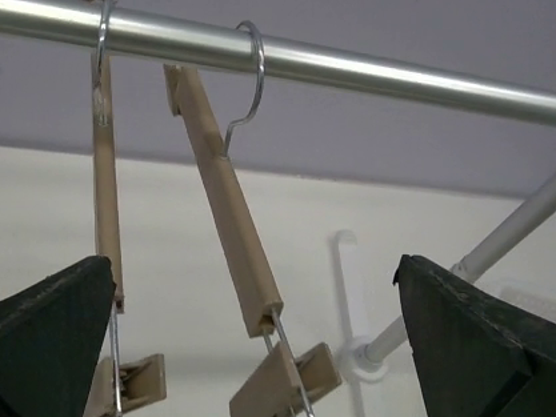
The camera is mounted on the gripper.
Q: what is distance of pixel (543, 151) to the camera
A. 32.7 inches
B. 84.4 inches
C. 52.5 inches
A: A.
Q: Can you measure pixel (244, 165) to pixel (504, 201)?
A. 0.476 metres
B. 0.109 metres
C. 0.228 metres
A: A.
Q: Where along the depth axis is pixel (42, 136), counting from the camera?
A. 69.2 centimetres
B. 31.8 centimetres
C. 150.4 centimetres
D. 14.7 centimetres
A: A.
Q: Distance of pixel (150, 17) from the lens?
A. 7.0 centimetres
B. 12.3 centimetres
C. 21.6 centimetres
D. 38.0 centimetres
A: C.
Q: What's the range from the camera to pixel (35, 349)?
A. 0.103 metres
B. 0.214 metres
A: A.
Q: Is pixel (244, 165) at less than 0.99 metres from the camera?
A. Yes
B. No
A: A.
